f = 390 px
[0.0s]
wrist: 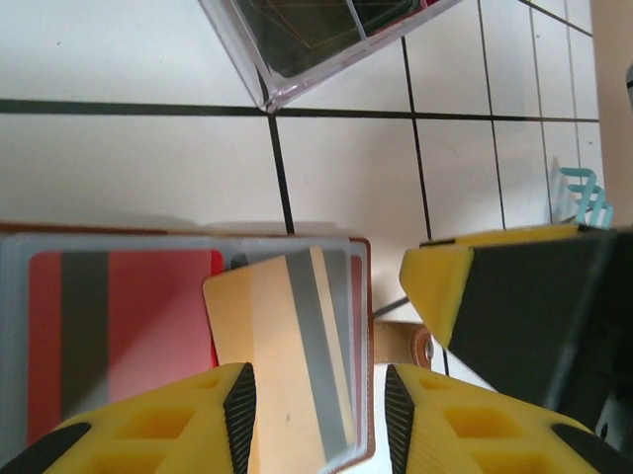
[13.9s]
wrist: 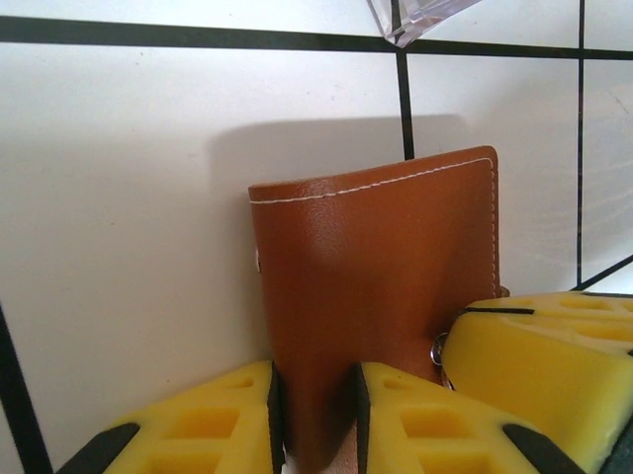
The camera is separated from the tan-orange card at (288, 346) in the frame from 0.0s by 5.7 inches.
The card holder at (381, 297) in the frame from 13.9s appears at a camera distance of 3.5 inches.
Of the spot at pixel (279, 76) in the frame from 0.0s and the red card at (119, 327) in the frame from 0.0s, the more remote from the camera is the spot at pixel (279, 76) in the frame from 0.0s.
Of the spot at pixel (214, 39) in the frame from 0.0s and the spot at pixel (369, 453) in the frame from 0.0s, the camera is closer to the spot at pixel (214, 39) in the frame from 0.0s.
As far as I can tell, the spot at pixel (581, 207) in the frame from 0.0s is 13.7 inches from the camera.
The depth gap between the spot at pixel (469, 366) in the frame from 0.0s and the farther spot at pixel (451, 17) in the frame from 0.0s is 5.0 inches.
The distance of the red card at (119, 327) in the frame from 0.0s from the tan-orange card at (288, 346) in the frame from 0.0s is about 2.3 inches.
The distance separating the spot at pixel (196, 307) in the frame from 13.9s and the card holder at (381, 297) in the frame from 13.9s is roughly 1.6 inches.
